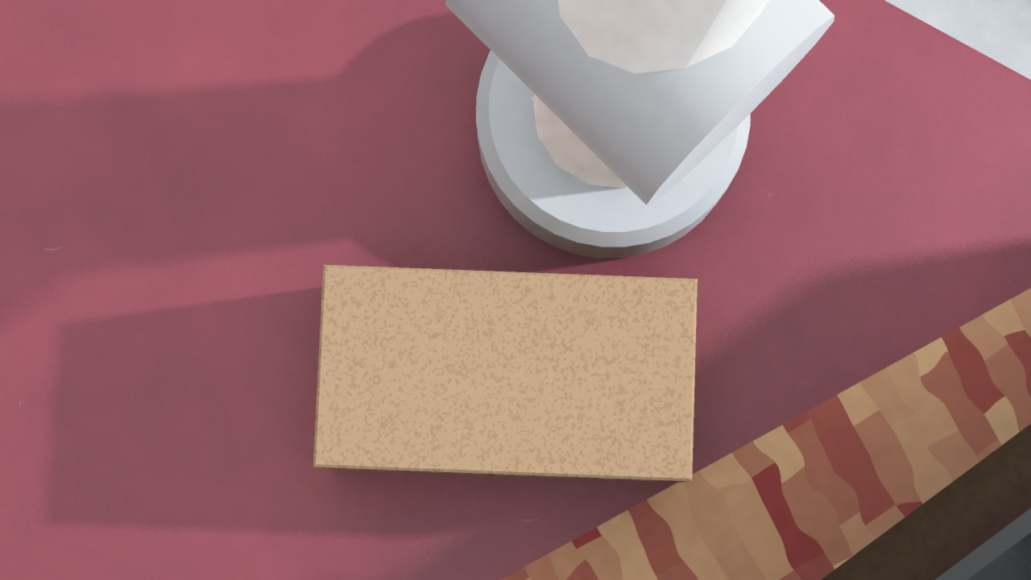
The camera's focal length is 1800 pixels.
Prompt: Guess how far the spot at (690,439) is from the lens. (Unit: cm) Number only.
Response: 52.0

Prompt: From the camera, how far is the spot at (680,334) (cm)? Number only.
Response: 52.4

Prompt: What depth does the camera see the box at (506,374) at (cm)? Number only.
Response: 52.2

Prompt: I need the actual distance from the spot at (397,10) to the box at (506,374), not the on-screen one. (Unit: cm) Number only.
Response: 13.7

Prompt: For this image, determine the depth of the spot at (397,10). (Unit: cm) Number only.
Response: 58.7

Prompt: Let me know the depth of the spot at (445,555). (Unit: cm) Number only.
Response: 56.7

